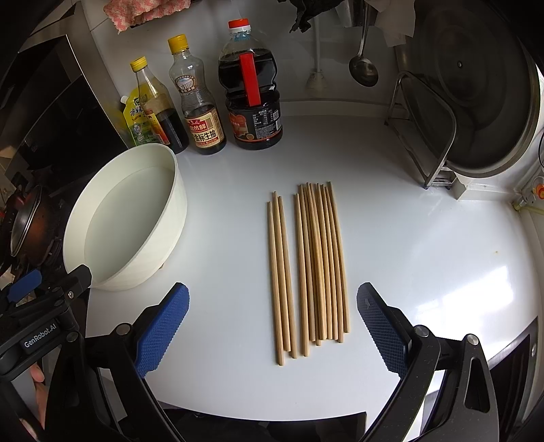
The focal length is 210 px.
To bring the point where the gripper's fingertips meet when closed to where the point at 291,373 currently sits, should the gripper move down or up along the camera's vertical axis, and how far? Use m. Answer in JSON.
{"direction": "down", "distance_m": 0.138}

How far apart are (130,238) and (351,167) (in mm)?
414

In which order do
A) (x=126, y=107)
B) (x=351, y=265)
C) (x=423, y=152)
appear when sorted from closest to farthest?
1. (x=351, y=265)
2. (x=423, y=152)
3. (x=126, y=107)

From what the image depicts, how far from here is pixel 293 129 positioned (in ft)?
1.384

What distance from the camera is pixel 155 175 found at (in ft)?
1.186

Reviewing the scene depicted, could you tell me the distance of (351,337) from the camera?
228 millimetres

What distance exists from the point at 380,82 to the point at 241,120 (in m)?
0.340

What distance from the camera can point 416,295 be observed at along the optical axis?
0.240 metres

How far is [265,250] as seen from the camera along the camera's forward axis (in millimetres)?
295

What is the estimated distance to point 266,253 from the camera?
0.963ft

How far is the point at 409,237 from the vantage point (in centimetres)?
28.2

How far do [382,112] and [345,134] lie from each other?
150 millimetres

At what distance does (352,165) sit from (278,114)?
0.169 m

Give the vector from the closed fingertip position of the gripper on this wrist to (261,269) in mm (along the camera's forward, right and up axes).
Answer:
(153, -17, -16)

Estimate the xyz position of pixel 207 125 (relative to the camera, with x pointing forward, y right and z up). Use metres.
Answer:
(0.341, -0.124, 0.198)

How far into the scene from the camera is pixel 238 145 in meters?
0.404

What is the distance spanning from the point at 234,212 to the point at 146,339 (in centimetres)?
27.8

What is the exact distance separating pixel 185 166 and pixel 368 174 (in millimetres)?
365

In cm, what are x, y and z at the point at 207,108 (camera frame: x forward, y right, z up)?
(32.1, -12.0, 22.5)

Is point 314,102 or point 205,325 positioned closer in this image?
point 205,325

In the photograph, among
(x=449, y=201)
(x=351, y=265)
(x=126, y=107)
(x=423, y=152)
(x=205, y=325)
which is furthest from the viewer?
(x=126, y=107)

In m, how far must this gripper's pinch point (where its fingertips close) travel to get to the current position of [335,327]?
0.153

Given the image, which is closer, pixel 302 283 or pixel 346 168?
pixel 302 283

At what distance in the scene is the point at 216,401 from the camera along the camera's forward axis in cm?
19.9

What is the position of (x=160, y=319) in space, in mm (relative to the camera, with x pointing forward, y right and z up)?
(77, -50, -39)

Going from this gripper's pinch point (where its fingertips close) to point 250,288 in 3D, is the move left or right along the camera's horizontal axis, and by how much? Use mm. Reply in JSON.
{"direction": "left", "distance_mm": 32}

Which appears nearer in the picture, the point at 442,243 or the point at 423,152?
the point at 442,243
